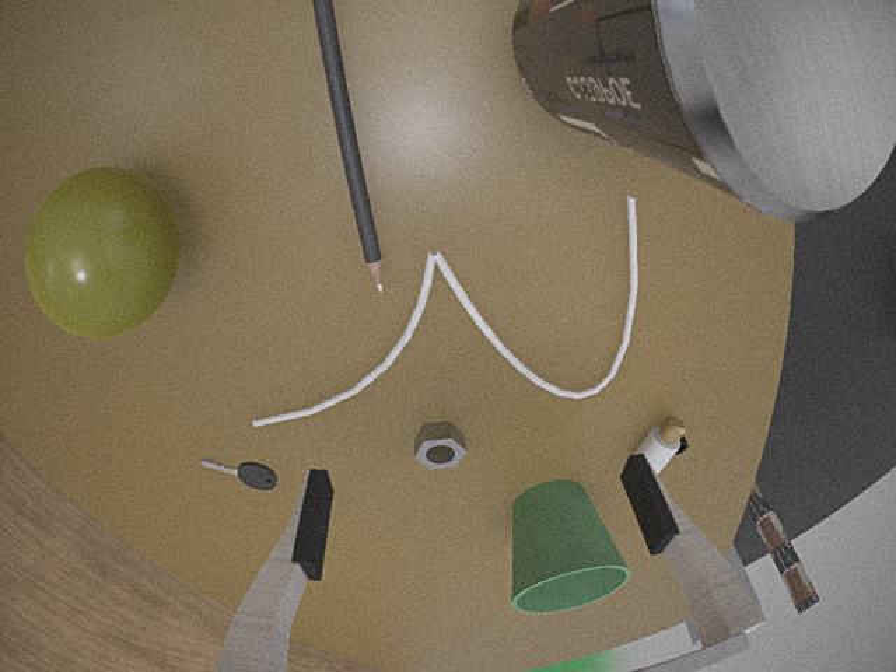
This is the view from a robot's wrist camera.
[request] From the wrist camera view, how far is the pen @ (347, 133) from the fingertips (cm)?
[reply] ~13.0cm
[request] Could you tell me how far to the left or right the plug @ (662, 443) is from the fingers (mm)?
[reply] 129mm to the right
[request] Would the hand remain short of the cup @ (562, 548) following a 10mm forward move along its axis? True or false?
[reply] True
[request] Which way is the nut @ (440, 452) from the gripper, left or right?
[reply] Left
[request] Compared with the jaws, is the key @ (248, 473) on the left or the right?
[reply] Left
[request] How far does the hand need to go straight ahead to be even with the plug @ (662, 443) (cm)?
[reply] ~7.0cm
